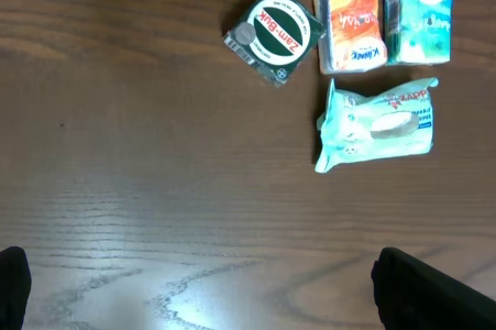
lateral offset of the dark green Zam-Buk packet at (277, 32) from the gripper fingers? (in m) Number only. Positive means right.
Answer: 0.07
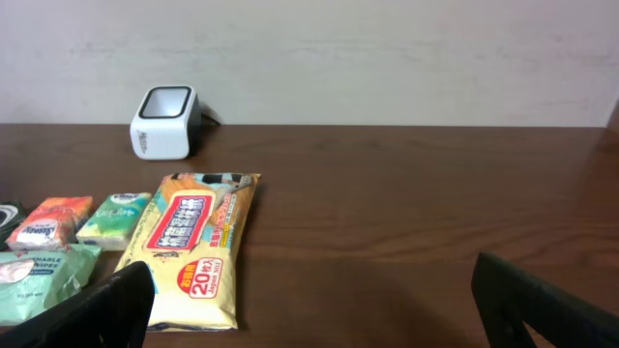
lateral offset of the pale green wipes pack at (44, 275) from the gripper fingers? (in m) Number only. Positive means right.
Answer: -0.22
